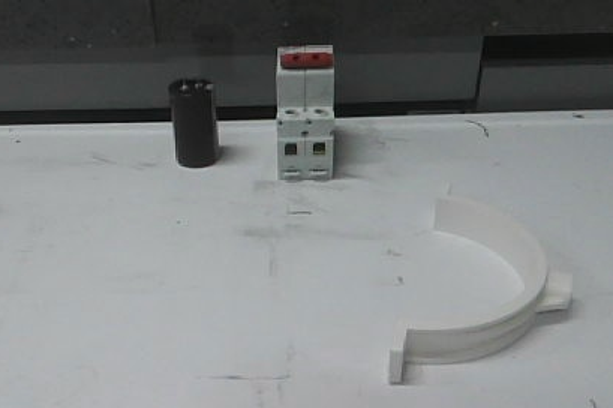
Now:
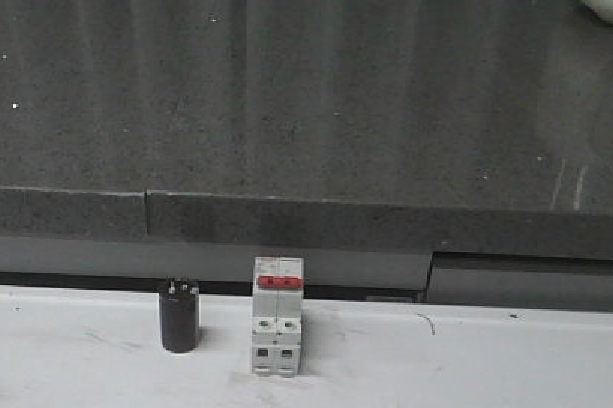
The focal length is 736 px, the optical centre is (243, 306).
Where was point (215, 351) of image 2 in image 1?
[237, 165]
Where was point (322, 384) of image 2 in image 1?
[362, 185]
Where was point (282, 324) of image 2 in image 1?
[312, 112]
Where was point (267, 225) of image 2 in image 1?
[290, 19]
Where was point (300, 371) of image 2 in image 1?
[335, 174]
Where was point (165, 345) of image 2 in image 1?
[181, 161]
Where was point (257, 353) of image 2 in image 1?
[284, 151]
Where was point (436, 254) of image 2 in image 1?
[487, 44]
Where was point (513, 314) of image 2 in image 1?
[578, 115]
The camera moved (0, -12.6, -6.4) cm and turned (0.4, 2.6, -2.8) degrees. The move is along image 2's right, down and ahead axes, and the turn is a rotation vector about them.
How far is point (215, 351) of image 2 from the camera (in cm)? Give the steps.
Match in image 1: (237, 165)
Lens distortion: small
Corrected for the turn = (237, 165) rotated by (-0.4, -2.6, 2.8) degrees = (210, 169)
Shift in y = 169 − 351 = -182 px
Pixels from centre = 169 − 306 = -137 px
Depth = (focal length × move down − pixels from centre × move ahead) ÷ shift = (736 × (-12.6) − (-137) × (-6.4)) ÷ (-182) = (-9273.6 − 876.8) ÷ (-182) = -10150.4 ÷ (-182) = 55.8 cm
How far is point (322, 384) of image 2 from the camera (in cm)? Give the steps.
Match in image 1: (362, 185)
Lens distortion: small
Corrected for the turn = (362, 185) rotated by (-0.4, -2.6, 2.8) degrees = (333, 196)
Shift in y = 196 − 384 = -188 px
Pixels from centre = 196 − 306 = -110 px
Depth = (focal length × move down − pixels from centre × move ahead) ÷ shift = (736 × (-12.6) − (-110) × (-6.4)) ÷ (-188) = (-9273.6 − 704) ÷ (-188) = -9977.6 ÷ (-188) = 53.1 cm
